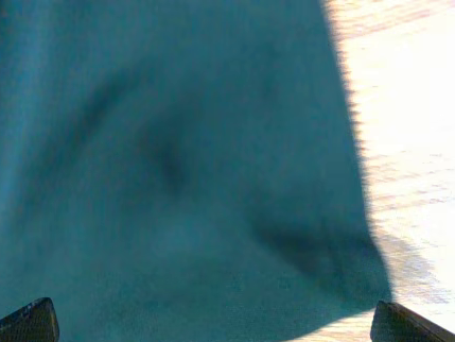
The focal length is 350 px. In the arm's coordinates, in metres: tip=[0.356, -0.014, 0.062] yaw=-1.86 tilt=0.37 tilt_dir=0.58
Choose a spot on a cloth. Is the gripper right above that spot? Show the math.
Cloth: at (123, 171)
Going straight down, the gripper lands at: (265, 239)
Offset right in the picture: about -0.076 m
Offset up in the picture: about 0.027 m
Picture right, in the arm's axes = (cos(yaw), sin(yaw)) = (cos(-1.86), sin(-1.86)) = (-0.285, -0.958)
Picture up, in the arm's axes = (-sin(yaw), cos(yaw)) = (0.958, -0.285)
Move = offset right * picture right + offset up * picture up = -0.076 * (-0.285, -0.958) + 0.027 * (0.958, -0.285) = (0.048, 0.065) m
New position = tip + move = (0.356, -0.014) + (0.048, 0.065) = (0.404, 0.051) m
Length of the move = sqrt(0.048^2 + 0.065^2) = 0.081 m
Lined up (within 0.02 m)? 0.081 >= 0.02, so no
